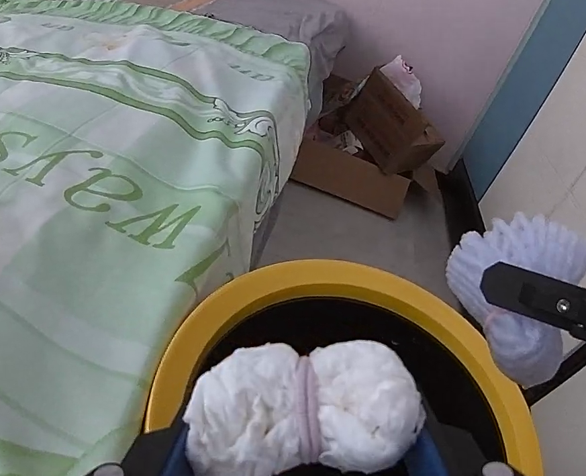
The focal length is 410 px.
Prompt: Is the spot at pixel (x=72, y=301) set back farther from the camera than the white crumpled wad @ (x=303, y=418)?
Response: Yes.

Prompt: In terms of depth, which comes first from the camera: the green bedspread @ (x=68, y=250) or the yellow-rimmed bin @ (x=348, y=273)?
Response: The green bedspread.

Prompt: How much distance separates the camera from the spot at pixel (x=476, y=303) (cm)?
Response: About 17.7 cm.

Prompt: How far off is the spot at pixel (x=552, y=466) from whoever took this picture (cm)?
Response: About 59.2 cm.

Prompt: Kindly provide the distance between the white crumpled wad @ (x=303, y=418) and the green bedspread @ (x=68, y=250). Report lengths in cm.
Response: About 21.9 cm.

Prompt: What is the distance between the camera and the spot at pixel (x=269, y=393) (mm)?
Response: About 96 mm.

